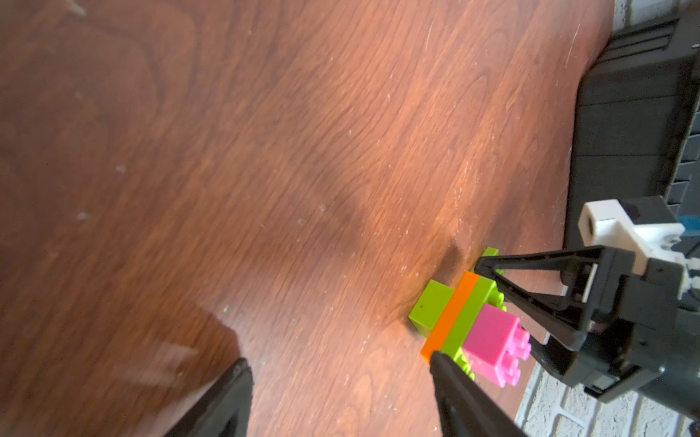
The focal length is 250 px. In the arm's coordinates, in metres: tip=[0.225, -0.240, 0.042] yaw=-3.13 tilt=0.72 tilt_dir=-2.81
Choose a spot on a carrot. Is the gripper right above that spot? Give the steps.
Carrot: pixel (466, 325)
Spot straight below the gripper: (304, 324)
Offset right in the picture ≈ 0.095 m
Offset up in the picture ≈ -0.025 m
Picture right, in the arm's axes = (cos(yaw), sin(yaw)) = (cos(-3.13), sin(-3.13)) = (-1.000, -0.012)
Picture up, in the arm's axes = (-sin(yaw), cos(yaw)) = (0.012, -1.000)
Move = offset right × picture right + offset up × picture up = 0.095 × (-1.000, -0.012) + (-0.025) × (0.012, -1.000) = (-0.095, 0.024) m
Goal = tip + move = (0.225, -0.240) + (-0.095, 0.024) = (0.130, -0.216) m
Length of the move = √((-0.095)² + 0.024²) = 0.098 m
Lined up (within 0.02 m)? 0.098 ≥ 0.02, so no
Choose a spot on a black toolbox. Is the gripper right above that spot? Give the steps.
Black toolbox: pixel (636, 114)
Spot straight below the gripper: (304, 324)
Offset right in the picture ≈ 0.417 m
Offset up in the picture ≈ 0.115 m
Picture right, in the arm's axes = (cos(yaw), sin(yaw)) = (cos(-3.13), sin(-3.13)) = (-1.000, -0.012)
Picture up, in the arm's axes = (-sin(yaw), cos(yaw)) = (0.012, -1.000)
Move = offset right × picture right + offset up × picture up = 0.417 × (-1.000, -0.012) + 0.115 × (0.012, -1.000) = (-0.416, -0.120) m
Goal = tip + move = (0.225, -0.240) + (-0.416, -0.120) = (-0.191, -0.360) m
Length of the move = √((-0.416)² + (-0.120)²) = 0.433 m
Lined up (within 0.02 m)? 0.433 ≥ 0.02, so no
